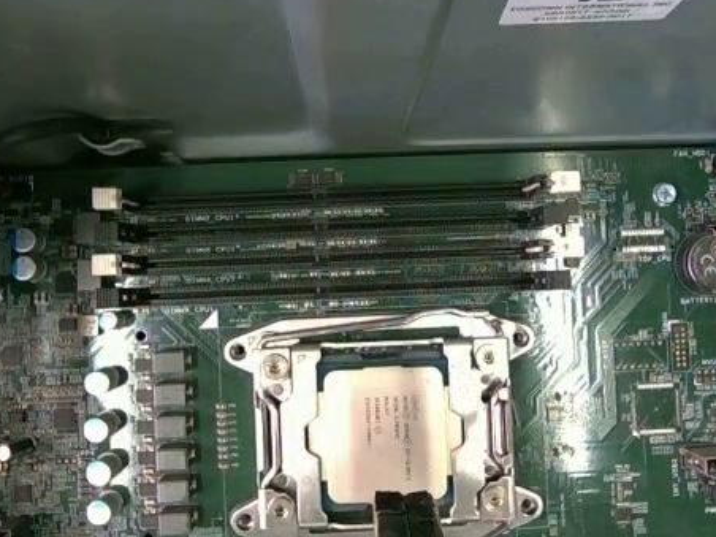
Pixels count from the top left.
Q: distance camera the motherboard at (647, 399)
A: 0.210 metres.
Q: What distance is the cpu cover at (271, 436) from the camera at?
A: 0.203 metres.
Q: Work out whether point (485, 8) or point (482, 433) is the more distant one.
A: Point (482, 433).
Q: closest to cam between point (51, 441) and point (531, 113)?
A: Point (531, 113).
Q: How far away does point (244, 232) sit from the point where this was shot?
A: 0.208 metres.
